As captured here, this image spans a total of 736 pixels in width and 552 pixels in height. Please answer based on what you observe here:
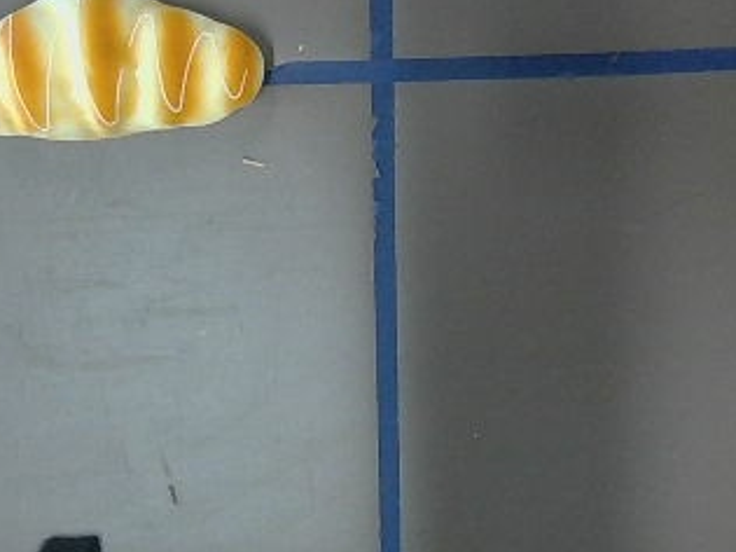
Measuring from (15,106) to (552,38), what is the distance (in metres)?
0.225

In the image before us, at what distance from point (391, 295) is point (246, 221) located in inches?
2.85

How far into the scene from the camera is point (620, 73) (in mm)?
469

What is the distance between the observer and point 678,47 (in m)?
0.466

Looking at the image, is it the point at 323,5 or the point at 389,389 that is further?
the point at 389,389

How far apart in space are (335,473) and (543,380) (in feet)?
0.345

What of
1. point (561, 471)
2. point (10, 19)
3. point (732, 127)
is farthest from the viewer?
point (561, 471)

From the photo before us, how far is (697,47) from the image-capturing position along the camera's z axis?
466 mm

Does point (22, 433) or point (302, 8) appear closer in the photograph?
point (302, 8)

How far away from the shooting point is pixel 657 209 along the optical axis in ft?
1.577

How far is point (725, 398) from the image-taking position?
1.635 feet

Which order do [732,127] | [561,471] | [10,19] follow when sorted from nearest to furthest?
[10,19], [732,127], [561,471]

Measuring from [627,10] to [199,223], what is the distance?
0.672 feet

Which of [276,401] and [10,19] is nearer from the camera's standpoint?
[10,19]

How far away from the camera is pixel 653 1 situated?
1.517 ft

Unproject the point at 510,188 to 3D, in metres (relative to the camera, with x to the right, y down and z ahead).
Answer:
(0.062, -0.038, 0.479)

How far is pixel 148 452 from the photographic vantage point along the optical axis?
50.5cm

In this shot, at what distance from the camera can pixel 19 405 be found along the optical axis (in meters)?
0.500

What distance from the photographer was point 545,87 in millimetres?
470

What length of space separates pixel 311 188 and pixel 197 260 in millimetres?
61

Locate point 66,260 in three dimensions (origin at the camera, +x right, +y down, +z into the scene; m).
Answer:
(-0.134, -0.007, 0.486)

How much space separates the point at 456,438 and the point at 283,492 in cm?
8.4

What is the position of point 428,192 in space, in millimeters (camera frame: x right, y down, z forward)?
(27, -36, 479)
